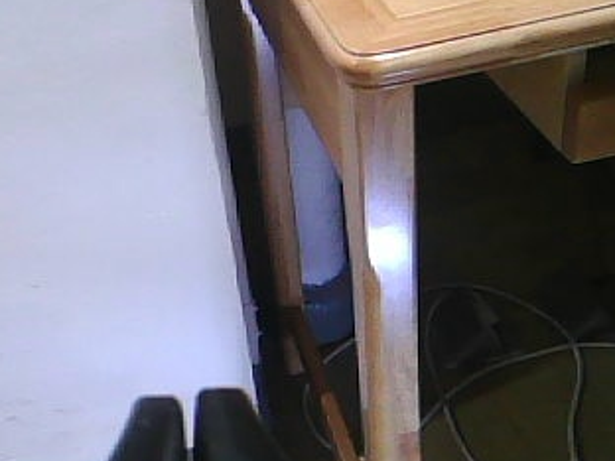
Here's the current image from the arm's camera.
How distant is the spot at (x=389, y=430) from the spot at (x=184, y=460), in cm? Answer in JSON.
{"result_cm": 73.2}
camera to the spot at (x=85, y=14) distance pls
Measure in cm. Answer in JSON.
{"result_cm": 82.6}
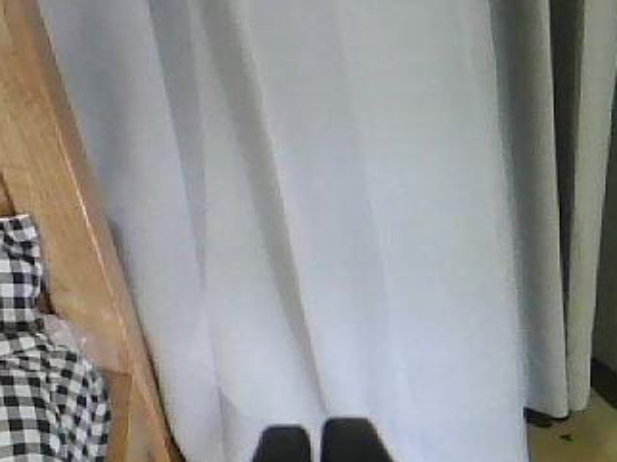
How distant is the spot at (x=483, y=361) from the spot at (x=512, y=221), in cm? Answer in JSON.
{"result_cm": 16.6}
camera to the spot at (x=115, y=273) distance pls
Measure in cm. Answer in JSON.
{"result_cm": 93.3}
